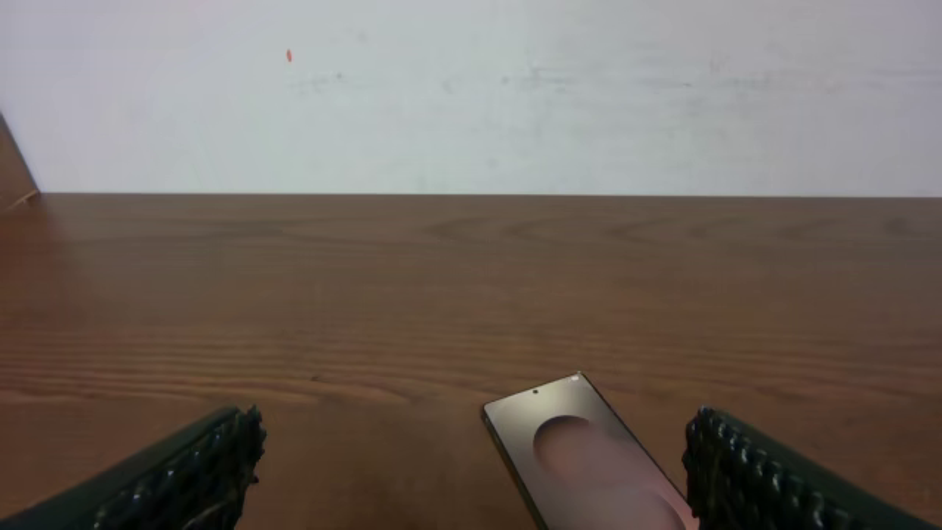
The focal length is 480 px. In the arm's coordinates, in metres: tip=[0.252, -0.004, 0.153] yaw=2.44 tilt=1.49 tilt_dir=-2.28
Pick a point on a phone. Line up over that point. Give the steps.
Phone: pixel (593, 485)
Going straight down, the gripper lands: below the picture
Offset right in the picture ≈ 0.068 m
Offset up in the picture ≈ 0.095 m
Picture right, in the arm's axes = (cos(yaw), sin(yaw)) = (cos(2.44), sin(2.44)) = (-0.764, 0.645)
Picture up, in the arm's axes = (-sin(yaw), cos(yaw)) = (-0.645, -0.764)
Move = offset right · picture right + offset up · picture up = 0.068 · (-0.764, 0.645) + 0.095 · (-0.645, -0.764) = (-0.113, -0.029) m
New position = tip + move = (0.252, -0.004) + (-0.113, -0.029) = (0.139, -0.033) m
Length of the move = √((-0.113)² + (-0.029)²) = 0.117 m
Lined up already (within 0.02 m)? 0.117 ≥ 0.02, so no
